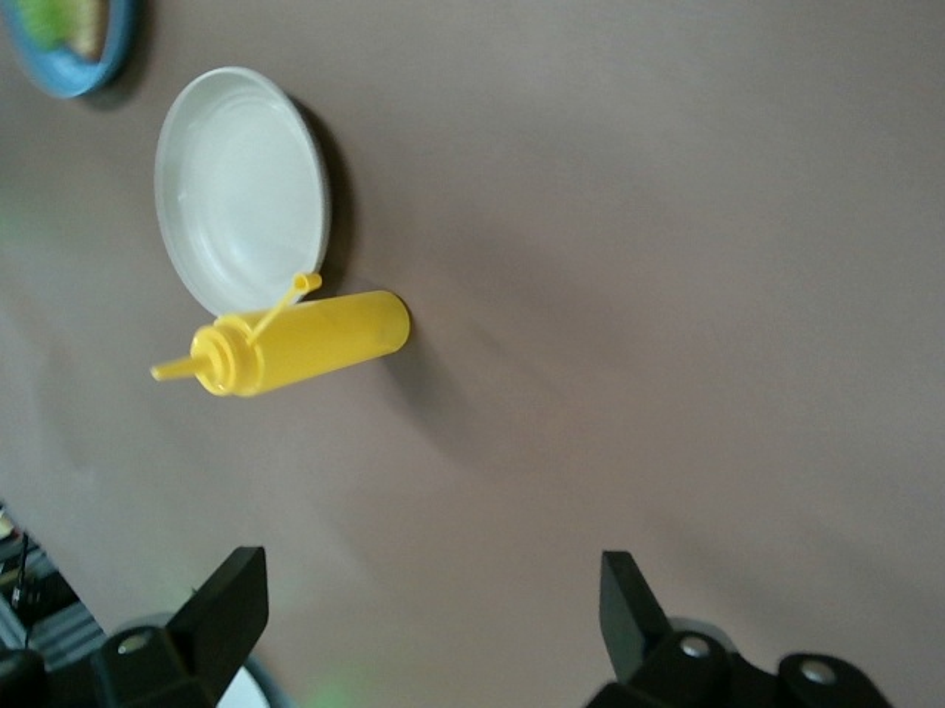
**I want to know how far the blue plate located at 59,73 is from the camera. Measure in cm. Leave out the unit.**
56.0

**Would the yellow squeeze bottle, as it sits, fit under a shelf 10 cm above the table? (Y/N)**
N

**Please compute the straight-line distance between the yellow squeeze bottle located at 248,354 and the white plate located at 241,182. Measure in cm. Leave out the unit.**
24.7

